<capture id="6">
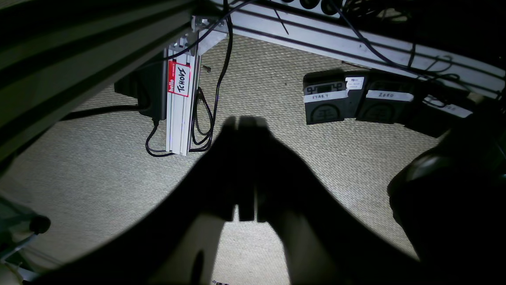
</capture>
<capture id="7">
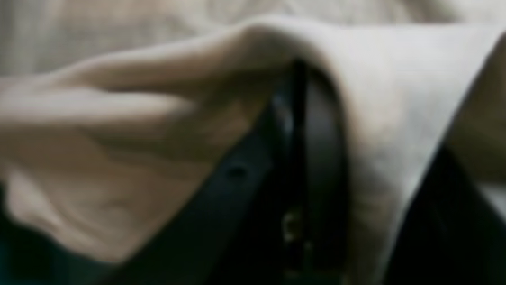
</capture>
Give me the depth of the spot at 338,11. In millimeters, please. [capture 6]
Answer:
419 mm
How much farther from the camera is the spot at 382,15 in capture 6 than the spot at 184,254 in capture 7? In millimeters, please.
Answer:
351 mm
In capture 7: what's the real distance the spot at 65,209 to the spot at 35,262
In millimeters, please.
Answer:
47 mm
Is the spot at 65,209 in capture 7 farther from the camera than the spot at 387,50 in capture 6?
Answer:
No
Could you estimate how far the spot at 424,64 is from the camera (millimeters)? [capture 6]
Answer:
453 mm
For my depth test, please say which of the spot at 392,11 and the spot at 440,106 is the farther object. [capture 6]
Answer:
The spot at 440,106
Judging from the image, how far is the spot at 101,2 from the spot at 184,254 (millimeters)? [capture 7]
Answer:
227 mm
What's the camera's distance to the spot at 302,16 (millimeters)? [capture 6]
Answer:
434 mm
